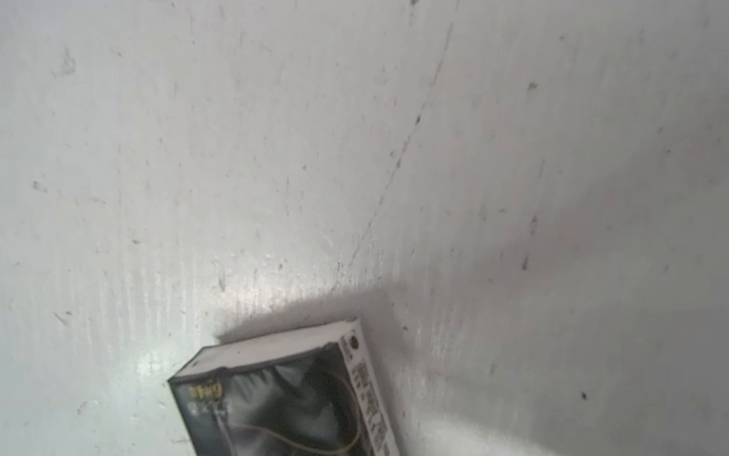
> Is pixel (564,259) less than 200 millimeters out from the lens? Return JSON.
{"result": true}
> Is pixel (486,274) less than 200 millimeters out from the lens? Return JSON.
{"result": true}
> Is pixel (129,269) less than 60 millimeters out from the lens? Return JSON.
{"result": false}
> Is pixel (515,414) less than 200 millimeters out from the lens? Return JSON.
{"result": true}
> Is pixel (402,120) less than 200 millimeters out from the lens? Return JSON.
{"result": true}
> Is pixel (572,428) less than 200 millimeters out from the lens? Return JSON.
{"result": true}
